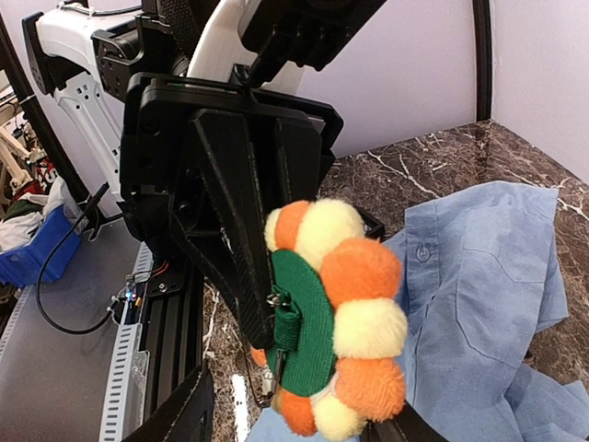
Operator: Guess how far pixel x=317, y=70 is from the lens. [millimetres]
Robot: approximately 104 millimetres
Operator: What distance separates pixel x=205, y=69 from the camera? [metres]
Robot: approximately 0.119 metres
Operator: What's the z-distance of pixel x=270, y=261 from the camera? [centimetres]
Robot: approximately 9.3 centimetres
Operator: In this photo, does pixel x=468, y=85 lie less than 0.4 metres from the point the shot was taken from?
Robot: no
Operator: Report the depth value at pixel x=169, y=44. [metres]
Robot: approximately 0.186 metres
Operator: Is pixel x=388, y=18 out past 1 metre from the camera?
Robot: no
